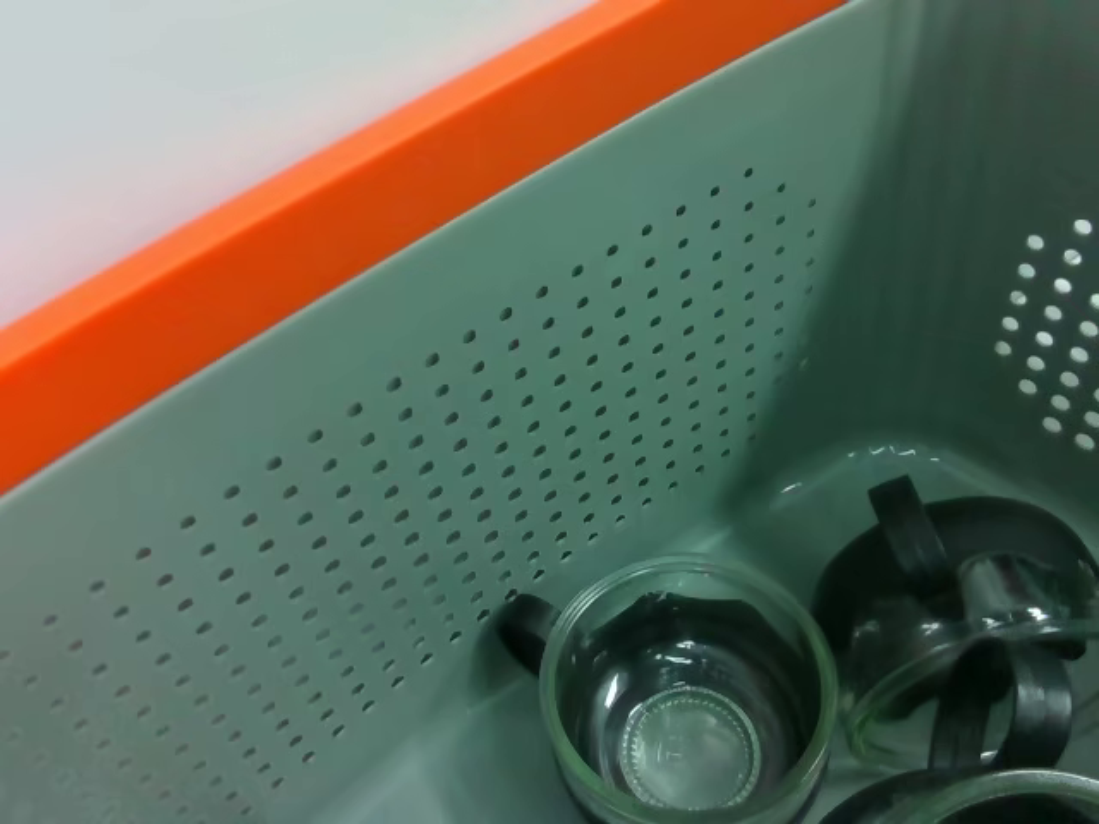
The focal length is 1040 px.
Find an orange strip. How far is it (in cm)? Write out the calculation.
Position in the image: (115, 342)
Edges: (355, 133), (416, 239)
Apparent size = sqrt((416 - 355)^2 + (239 - 133)^2) = 122 px
True size ≈ 2.3 cm
Distance = focal length * true size / apparent size = 1040 * 2.3 / 122 = 19.6 cm
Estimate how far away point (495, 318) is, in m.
0.230
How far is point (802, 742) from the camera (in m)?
0.279
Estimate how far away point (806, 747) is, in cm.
27.5
